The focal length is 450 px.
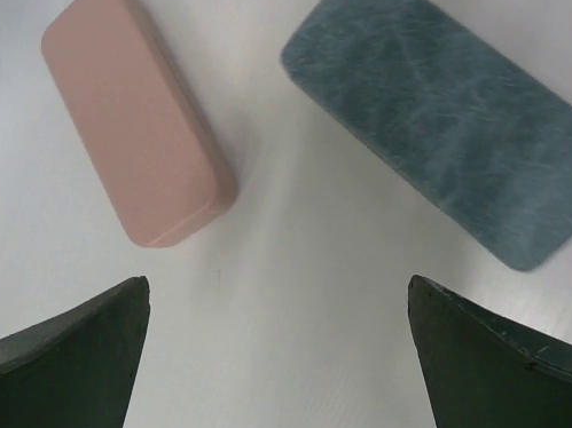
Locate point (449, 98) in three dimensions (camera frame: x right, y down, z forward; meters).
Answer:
(0.073, -0.051, 0.202)

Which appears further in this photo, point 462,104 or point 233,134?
point 233,134

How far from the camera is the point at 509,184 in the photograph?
0.630 ft

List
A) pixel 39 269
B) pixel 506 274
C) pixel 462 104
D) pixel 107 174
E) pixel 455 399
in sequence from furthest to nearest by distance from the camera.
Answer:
pixel 39 269 → pixel 107 174 → pixel 506 274 → pixel 462 104 → pixel 455 399

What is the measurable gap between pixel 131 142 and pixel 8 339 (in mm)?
187

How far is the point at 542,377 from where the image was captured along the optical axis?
0.234 feet

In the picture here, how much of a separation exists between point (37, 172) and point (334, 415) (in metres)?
0.27

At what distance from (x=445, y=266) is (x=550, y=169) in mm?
68

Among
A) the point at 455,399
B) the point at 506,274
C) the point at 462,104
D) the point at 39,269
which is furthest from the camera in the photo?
the point at 39,269

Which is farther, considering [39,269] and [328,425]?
[39,269]

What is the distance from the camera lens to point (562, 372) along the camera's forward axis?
0.229 feet

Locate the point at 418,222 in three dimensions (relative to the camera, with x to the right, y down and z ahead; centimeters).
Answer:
(7.0, 0.5, 23.6)

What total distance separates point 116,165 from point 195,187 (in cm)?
5.5

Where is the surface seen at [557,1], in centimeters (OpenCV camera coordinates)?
(13.0, -10.2, 21.9)

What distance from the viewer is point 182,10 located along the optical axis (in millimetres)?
290

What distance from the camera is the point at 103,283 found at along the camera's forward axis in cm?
30.2

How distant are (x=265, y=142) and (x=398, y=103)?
8.6cm

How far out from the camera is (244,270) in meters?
0.27

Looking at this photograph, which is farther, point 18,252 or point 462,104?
point 18,252

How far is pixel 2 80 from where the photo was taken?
1.120 ft

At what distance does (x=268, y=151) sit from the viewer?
0.27 meters

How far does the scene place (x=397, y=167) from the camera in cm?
21.2

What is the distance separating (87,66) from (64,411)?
240mm
